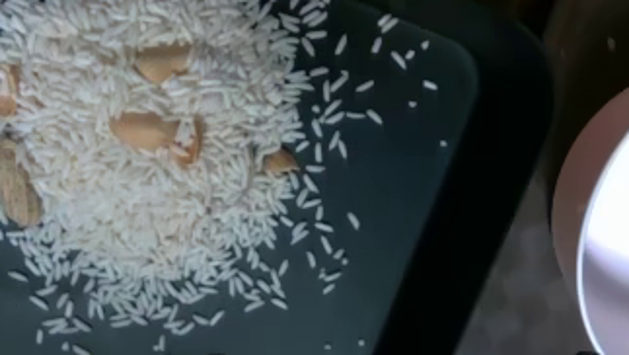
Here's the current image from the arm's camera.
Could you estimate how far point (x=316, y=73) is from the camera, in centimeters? Somewhere near 20.3 centimeters.
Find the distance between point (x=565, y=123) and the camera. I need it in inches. I'd say 8.4 inches.
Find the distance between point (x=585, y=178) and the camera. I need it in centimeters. Looks like 18.4 centimeters.
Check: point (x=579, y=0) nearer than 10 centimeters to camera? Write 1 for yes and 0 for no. 0
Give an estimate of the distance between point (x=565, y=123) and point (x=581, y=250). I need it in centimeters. The distance is about 5.6 centimeters.
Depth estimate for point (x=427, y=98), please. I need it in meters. I'd estimate 0.208 meters.
